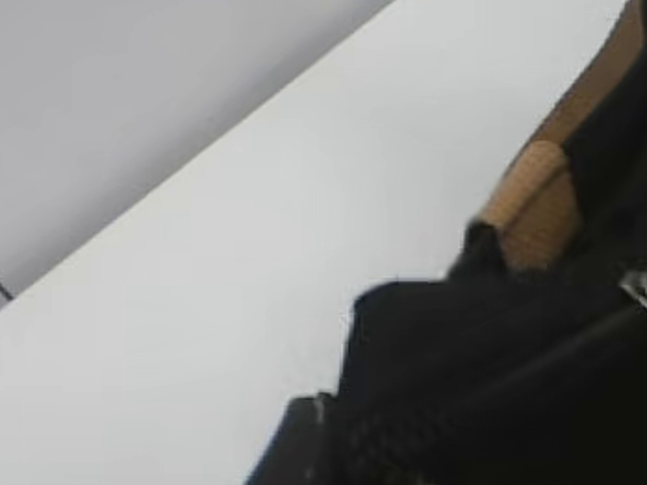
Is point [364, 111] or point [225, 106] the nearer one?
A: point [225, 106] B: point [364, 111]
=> B: point [364, 111]
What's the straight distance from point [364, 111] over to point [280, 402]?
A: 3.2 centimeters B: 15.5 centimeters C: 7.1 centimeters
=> B: 15.5 centimeters
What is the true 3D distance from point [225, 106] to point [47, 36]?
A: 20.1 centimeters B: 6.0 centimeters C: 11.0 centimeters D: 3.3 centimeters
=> C: 11.0 centimeters
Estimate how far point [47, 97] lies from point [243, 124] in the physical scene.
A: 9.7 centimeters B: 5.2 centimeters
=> A: 9.7 centimeters
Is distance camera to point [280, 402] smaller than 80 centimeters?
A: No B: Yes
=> B: Yes
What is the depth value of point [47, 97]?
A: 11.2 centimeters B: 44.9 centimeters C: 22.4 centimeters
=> B: 44.9 centimeters
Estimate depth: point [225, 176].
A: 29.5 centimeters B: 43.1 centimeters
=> B: 43.1 centimeters
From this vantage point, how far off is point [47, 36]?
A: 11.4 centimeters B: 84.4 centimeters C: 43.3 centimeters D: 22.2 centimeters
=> C: 43.3 centimeters
